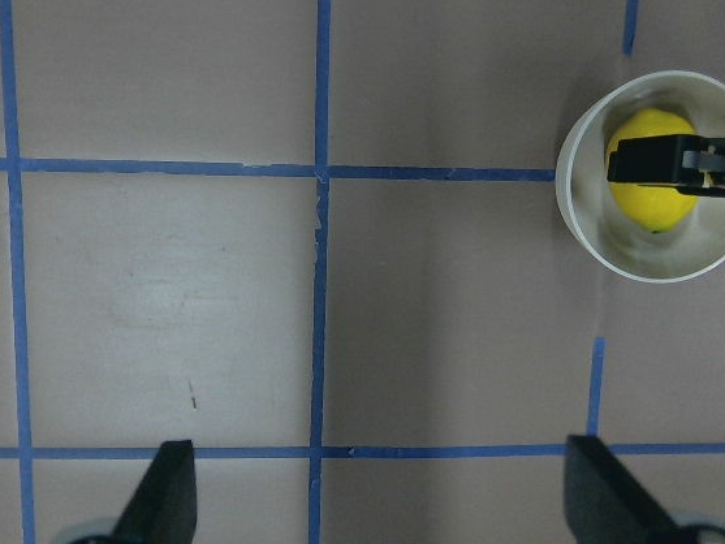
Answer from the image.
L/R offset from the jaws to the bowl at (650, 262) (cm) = 23 to the right
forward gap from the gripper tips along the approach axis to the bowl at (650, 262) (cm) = 31
